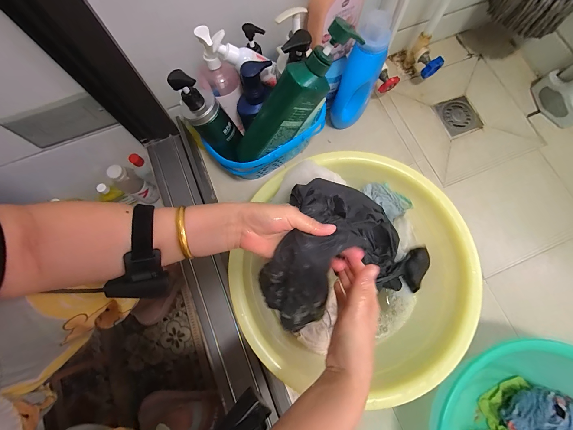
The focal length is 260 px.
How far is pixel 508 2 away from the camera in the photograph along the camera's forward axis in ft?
1.901

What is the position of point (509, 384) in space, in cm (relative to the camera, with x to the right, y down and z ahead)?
(43.4, 33.1, 50.8)

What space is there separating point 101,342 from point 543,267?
111.5 centimetres

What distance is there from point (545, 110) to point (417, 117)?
1.073 ft

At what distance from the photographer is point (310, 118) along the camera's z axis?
0.520 m

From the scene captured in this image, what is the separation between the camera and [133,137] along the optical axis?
61.2 cm

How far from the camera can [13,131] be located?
48.0 centimetres

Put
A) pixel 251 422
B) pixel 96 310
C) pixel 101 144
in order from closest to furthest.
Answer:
pixel 251 422, pixel 96 310, pixel 101 144

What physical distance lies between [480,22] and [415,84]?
0.265m

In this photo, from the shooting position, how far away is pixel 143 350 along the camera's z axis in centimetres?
75.2

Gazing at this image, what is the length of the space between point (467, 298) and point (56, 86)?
0.744 m

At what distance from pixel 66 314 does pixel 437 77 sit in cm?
92.4

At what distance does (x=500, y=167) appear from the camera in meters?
0.629

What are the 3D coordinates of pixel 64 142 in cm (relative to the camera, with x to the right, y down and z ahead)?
(-47.7, -15.5, 56.1)

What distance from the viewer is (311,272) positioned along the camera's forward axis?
31.7cm

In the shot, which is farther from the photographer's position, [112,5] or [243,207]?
[112,5]

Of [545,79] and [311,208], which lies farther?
[545,79]

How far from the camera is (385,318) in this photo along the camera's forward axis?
1.652 feet

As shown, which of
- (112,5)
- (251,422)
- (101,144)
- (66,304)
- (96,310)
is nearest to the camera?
(251,422)

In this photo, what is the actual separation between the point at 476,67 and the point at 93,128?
0.968 m

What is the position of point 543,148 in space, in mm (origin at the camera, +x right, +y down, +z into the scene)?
(635, -166, 645)

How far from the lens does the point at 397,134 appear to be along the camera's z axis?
66.8cm

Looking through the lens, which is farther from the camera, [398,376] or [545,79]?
[545,79]
